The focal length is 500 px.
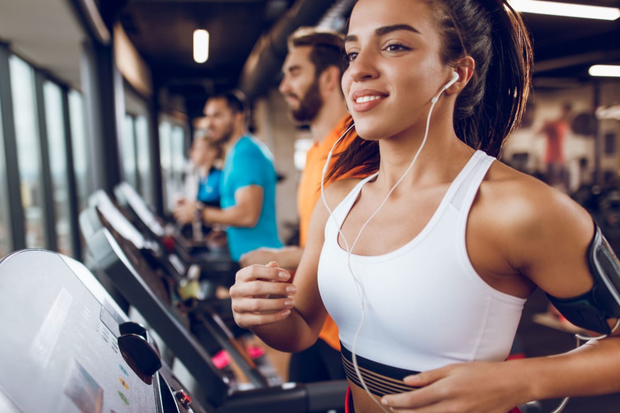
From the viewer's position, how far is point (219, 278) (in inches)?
157

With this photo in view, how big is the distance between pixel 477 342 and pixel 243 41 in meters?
8.51

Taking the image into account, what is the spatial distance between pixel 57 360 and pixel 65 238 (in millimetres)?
5696

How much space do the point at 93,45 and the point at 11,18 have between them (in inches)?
40.1

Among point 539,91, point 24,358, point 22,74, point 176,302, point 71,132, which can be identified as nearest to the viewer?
point 24,358

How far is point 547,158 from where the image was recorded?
39.2ft

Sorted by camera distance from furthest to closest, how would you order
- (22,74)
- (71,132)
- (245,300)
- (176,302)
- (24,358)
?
(71,132) > (22,74) > (176,302) > (245,300) > (24,358)

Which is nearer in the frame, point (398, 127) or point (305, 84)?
point (398, 127)

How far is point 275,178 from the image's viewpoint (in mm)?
2981

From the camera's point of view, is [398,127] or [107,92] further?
[107,92]

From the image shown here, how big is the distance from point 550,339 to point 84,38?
15.7 feet

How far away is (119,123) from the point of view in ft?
16.3

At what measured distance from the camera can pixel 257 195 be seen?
2871 mm

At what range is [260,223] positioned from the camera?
300 cm

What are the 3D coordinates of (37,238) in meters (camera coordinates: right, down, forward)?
(-2.57, 0.30, 4.77)

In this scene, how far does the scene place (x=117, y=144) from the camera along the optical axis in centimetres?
486

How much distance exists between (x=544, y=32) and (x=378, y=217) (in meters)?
7.83

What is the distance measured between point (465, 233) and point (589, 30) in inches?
312

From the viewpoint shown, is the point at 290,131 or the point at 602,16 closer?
the point at 602,16

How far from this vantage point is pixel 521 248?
0.73m

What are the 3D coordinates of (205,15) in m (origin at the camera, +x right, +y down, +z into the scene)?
(-1.45, -2.66, 7.03)

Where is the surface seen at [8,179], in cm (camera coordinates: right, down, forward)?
(-236, -21, 396)

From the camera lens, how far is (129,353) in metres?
0.71
